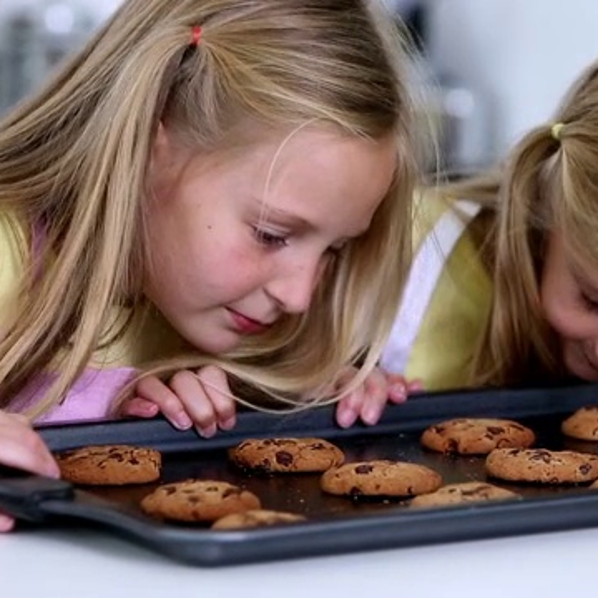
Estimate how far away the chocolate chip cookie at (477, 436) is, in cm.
170.0
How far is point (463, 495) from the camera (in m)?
1.484
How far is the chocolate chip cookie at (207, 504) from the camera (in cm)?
144.4
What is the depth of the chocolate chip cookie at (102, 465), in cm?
155.1
